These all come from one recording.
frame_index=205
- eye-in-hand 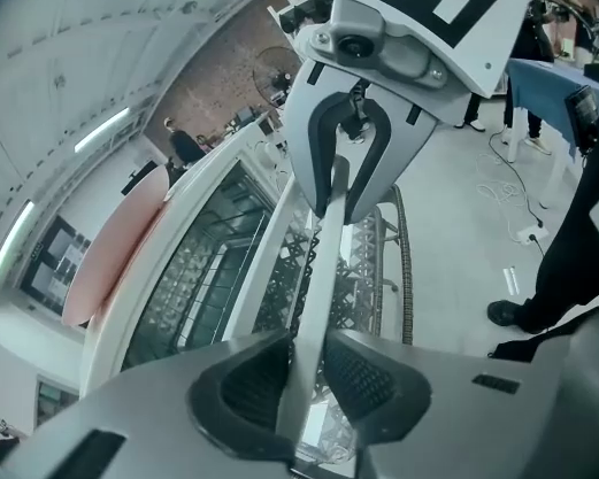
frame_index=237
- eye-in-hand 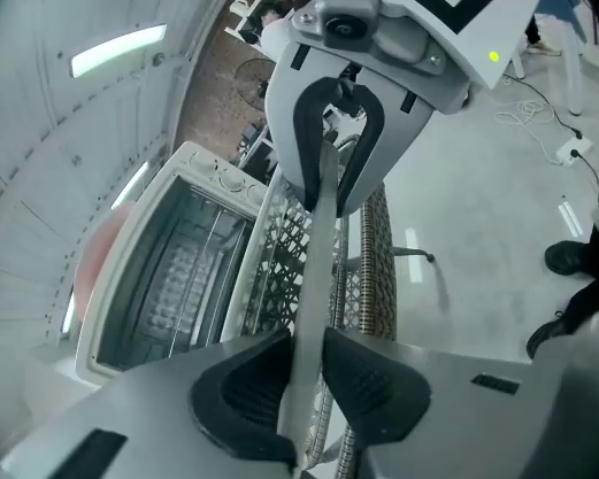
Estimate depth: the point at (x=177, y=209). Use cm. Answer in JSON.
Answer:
{"estimate_cm": 34.0}
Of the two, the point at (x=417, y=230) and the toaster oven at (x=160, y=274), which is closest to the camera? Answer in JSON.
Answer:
{"estimate": "toaster oven at (x=160, y=274)"}
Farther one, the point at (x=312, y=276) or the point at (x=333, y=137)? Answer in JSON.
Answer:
{"estimate": "point at (x=333, y=137)"}
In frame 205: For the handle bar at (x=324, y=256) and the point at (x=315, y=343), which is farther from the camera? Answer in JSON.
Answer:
{"estimate": "handle bar at (x=324, y=256)"}
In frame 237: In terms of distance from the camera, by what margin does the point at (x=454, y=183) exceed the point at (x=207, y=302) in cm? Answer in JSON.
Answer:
{"estimate_cm": 26.4}
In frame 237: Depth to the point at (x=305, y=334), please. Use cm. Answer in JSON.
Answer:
{"estimate_cm": 9.9}
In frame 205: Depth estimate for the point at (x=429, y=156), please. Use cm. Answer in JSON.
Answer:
{"estimate_cm": 128.1}
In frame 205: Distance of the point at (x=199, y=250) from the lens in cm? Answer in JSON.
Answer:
{"estimate_cm": 41.0}
